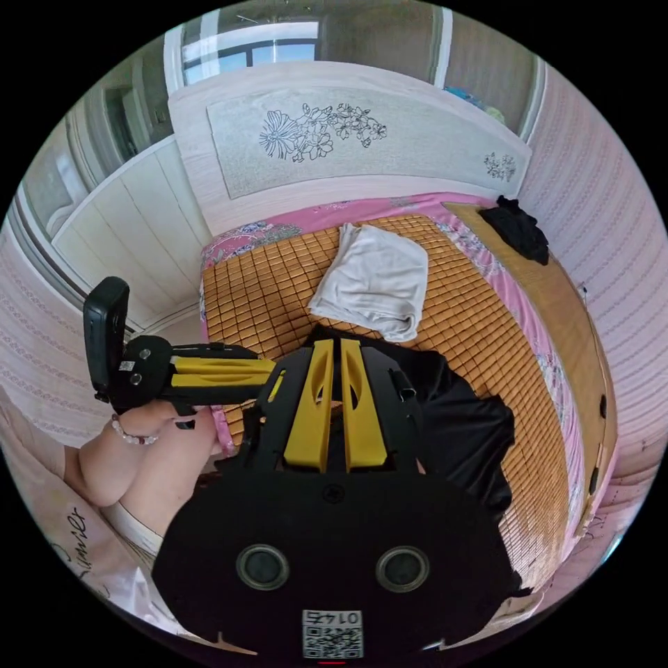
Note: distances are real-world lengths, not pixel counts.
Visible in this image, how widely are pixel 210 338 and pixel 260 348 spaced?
138mm

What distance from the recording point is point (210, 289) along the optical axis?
0.466 m

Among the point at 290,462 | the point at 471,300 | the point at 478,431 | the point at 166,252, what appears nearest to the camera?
the point at 290,462

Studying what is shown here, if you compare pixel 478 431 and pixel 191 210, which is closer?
pixel 478 431

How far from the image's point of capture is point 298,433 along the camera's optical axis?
66mm

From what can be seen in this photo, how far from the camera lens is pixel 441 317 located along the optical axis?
456mm

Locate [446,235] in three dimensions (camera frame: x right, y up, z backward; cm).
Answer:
(43.9, 40.7, -61.3)

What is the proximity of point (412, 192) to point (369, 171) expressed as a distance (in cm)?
26.6

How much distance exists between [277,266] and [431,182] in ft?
2.746

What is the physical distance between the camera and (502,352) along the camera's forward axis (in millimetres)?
426

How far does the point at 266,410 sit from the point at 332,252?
529 mm

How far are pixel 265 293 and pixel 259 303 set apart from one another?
2.8 cm

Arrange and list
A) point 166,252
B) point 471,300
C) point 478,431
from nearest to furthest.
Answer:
1. point 478,431
2. point 471,300
3. point 166,252

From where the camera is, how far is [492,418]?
1.129 feet

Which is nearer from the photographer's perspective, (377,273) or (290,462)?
(290,462)

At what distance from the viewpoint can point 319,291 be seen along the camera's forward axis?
0.449m

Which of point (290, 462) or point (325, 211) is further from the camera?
point (325, 211)

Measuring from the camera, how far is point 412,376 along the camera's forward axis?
38.5 cm

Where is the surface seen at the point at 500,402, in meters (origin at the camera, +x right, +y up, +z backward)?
(0.405, -0.148, -0.352)

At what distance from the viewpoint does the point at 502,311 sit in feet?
1.589

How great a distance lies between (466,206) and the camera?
2.482 feet

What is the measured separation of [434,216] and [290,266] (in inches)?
26.01

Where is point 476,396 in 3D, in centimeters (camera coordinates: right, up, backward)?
(32.8, -12.5, -36.4)
